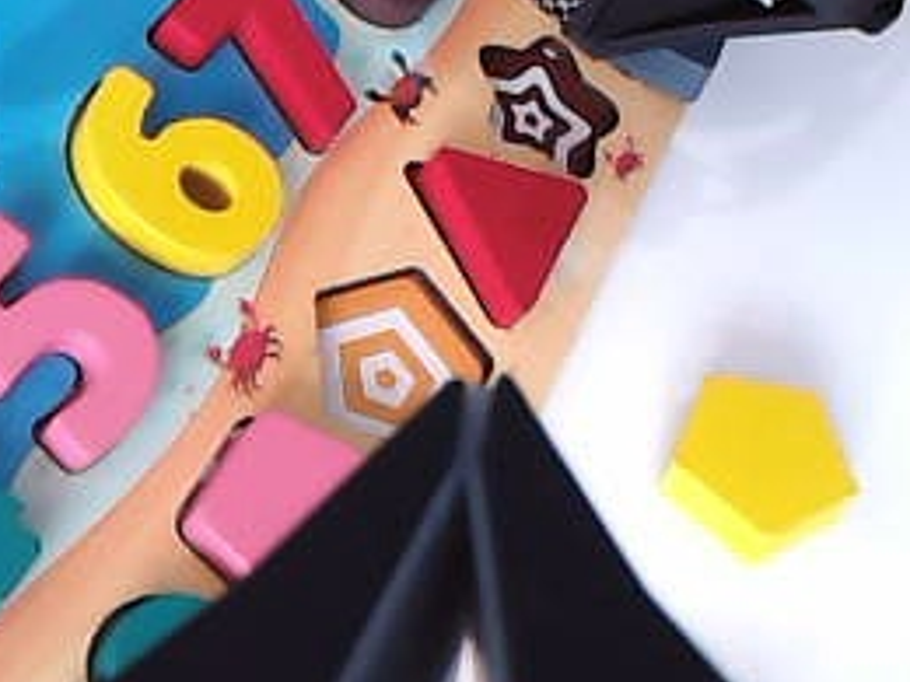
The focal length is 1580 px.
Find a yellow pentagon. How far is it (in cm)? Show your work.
Location: (757, 466)
Edges: (695, 405), (832, 520)
Span in the image = √((832 − 695)² + (520 − 405)²) = 179 px
True span ≈ 3.4 cm
Depth = focal length × true span / span in the image = 1580 × 3.4 / 179 = 30.0 cm
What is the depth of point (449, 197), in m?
0.32
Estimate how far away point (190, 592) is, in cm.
25.4
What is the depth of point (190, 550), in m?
0.26
